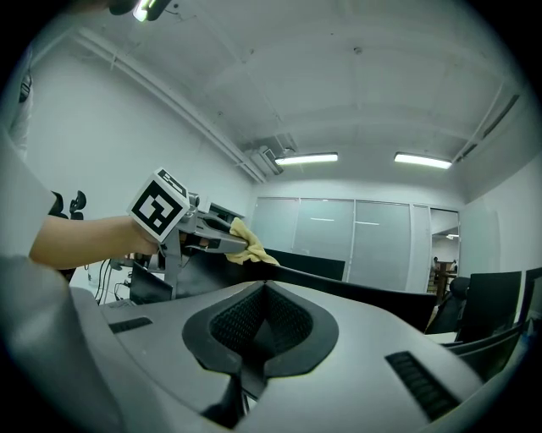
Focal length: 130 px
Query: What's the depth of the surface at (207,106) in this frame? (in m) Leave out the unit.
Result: 1.89
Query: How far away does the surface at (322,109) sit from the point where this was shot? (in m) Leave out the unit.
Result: 1.79
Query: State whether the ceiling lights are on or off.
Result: Switched on
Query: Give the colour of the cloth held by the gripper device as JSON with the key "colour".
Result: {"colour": "yellow"}
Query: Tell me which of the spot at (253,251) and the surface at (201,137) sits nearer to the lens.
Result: spot at (253,251)
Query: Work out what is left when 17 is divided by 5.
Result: A remainder of 2
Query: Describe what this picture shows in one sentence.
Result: A fisheye view of an office shows a person's arm beside a hand-held gripper device with a black-and-white marker, holding a cloth near a dark desk partition.
